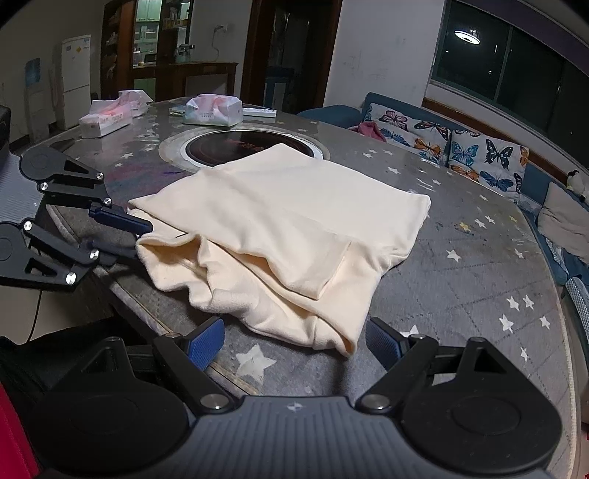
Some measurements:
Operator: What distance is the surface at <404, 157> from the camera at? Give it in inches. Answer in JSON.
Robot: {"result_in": 23.0}
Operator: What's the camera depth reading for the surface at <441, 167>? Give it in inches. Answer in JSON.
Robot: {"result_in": 23.2}
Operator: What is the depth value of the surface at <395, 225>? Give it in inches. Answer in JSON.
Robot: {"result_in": 12.2}
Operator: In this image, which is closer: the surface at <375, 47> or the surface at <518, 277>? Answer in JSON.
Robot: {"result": "surface at <518, 277>"}
